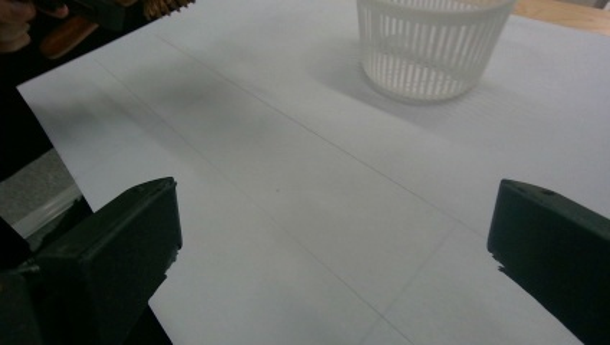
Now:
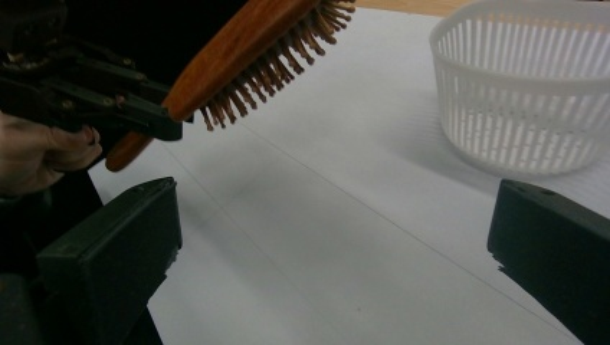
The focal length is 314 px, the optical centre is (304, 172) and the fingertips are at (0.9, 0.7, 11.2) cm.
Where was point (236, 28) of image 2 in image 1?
out of view
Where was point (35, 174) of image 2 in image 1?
out of view
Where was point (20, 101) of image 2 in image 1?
out of view
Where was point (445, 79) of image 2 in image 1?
[366, 15]
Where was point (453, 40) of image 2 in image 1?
out of view
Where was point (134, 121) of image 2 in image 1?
[80, 3]
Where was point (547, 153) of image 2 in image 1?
[438, 79]
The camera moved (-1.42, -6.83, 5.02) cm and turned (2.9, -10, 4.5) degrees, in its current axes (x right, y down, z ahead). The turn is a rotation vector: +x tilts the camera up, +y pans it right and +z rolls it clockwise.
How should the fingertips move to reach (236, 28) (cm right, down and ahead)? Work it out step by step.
Same point in image 1: out of view, so can't triangulate
Depth by eye ≈ 17.2 cm
Right of the camera = (x - centre x) * depth / focal length = (236 - 304) * 17.2 / 314 = -3.7 cm
Down from the camera = (y - centre y) * depth / focal length = (28 - 172) * 17.2 / 314 = -7.9 cm
Offset = (right, down, depth) - fingertips = (-3.7, -7.9, 17.2) - (0.9, 0.7, 11.2) = (-4.6, -8.6, 6.0) cm
Between the fingers? no
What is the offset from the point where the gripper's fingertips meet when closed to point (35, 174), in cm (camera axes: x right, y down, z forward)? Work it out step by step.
Same point in image 1: out of view, so can't triangulate
Depth by eye ≈ 25.0 cm
Right of the camera ≈ -21.7 cm
Down from the camera ≈ 0.2 cm
Offset = (right, down, depth) - fingertips = (-21.7, 0.2, 25.0) - (0.9, 0.7, 11.2) = (-22.6, -0.5, 13.8) cm
Between the fingers? no
